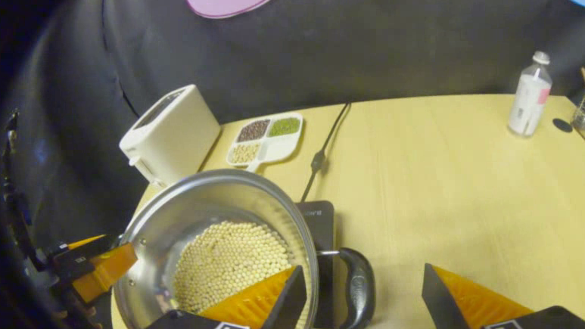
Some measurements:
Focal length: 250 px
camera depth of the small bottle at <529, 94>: 244 millimeters.
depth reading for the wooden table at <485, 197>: 264 millimeters.
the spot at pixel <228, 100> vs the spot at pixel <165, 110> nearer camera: The spot at pixel <165, 110>.
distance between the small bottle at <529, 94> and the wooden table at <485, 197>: 228 millimeters.
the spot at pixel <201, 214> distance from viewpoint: 305 millimeters.
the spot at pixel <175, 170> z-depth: 444 millimeters.
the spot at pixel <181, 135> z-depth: 460 millimeters.
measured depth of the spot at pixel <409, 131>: 413 millimeters.
